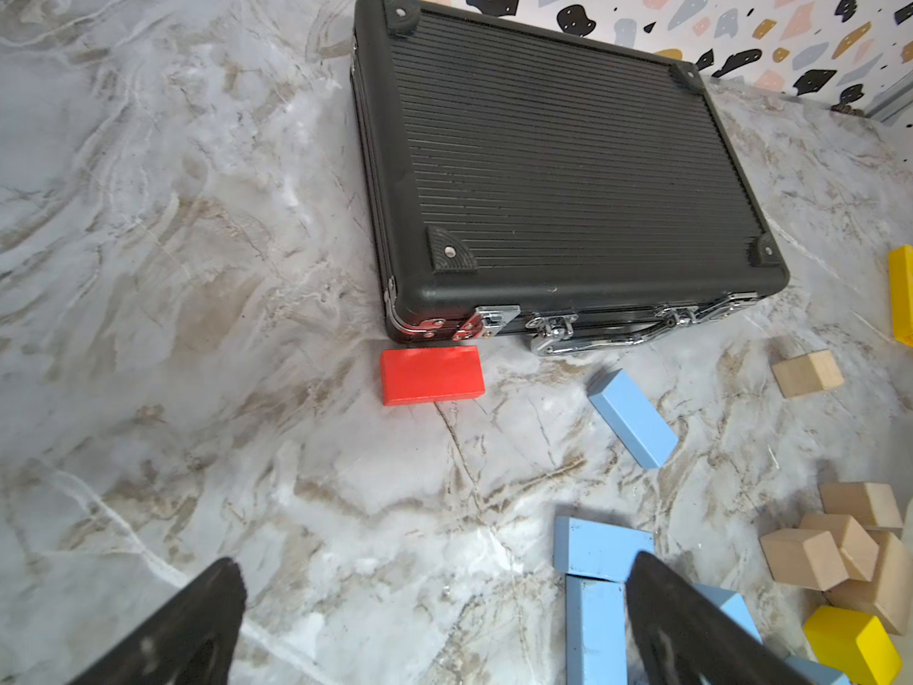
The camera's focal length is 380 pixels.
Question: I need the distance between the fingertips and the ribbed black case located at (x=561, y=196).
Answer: ~8.4 inches

